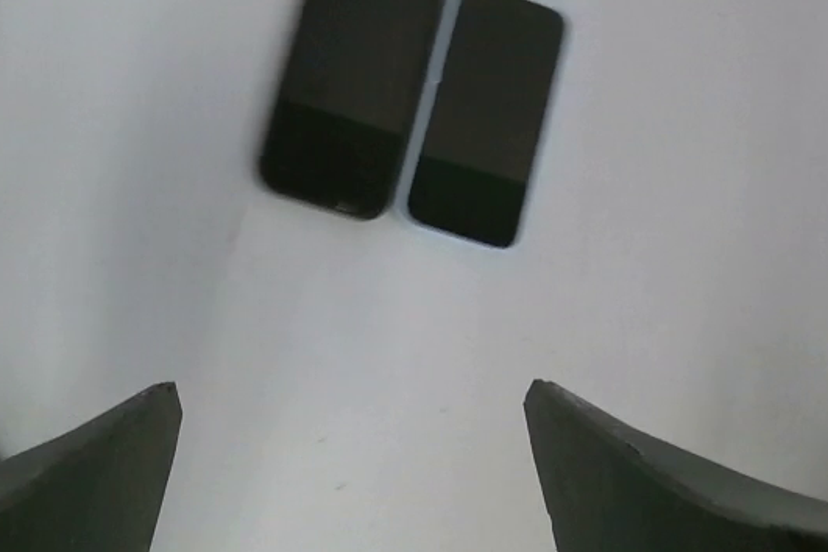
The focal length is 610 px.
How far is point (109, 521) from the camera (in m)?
0.11
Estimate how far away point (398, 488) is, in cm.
34.6
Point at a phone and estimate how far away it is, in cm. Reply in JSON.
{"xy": [354, 75], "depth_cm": 33.2}
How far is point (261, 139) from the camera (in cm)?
33.2
